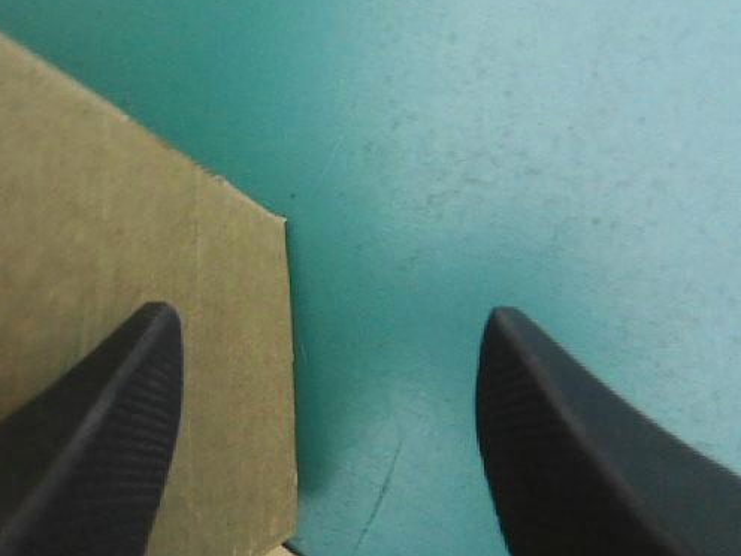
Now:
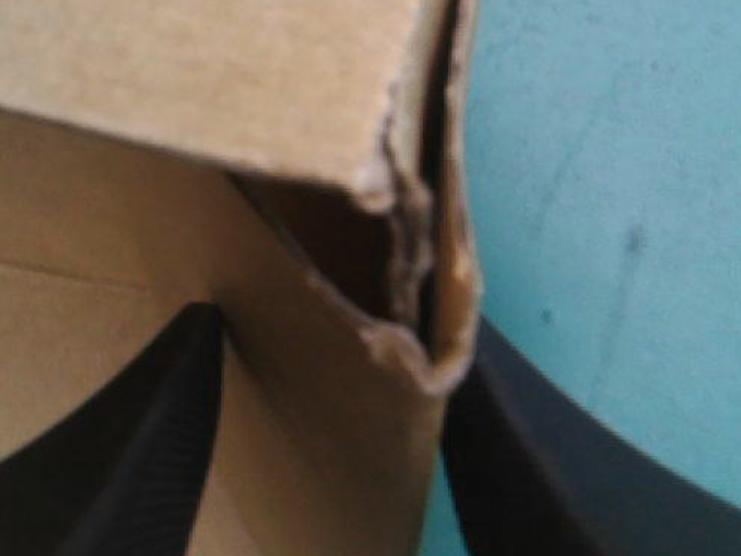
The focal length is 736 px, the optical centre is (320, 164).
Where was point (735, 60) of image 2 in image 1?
[675, 213]
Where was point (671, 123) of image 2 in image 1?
[610, 277]
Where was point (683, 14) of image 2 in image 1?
[621, 163]
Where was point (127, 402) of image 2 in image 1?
on the gripper
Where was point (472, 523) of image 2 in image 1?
on the gripper
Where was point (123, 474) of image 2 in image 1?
on the gripper
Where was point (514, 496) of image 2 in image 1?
on the gripper
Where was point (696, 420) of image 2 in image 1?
out of view
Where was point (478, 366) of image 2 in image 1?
on the gripper
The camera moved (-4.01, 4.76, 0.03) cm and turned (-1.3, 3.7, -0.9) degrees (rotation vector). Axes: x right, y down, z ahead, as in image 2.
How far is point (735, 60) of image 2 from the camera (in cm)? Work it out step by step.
Match in image 1: (675, 213)
Lens distortion: small
Without the rotation = (675, 213) rotated by (1.3, -3.7, 0.9) degrees = (617, 200)
Parallax in y = 200 - 60 = 140 px
Pixels from centre = 200 - 164 = 36 px
Depth = (focal length * move down - pixels from centre * move ahead) / parallax = (736 * 4.76 - 36 * 0.03) / 140 = (3503.36 - 1.08) / 140 = 3502.28 / 140 = 25.0 cm
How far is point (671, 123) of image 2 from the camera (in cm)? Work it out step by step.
Match in image 1: (610, 277)
Lens distortion: small
Without the rotation = (610, 277) rotated by (1.3, -3.7, 0.9) degrees = (554, 262)
Parallax in y = 262 - 123 = 139 px
Pixels from centre = 262 - 164 = 98 px
Depth = (focal length * move down - pixels from centre * move ahead) / parallax = (736 * 4.76 - 98 * 0.03) / 139 = (3503.36 - 2.94) / 139 = 3500.42 / 139 = 25.2 cm
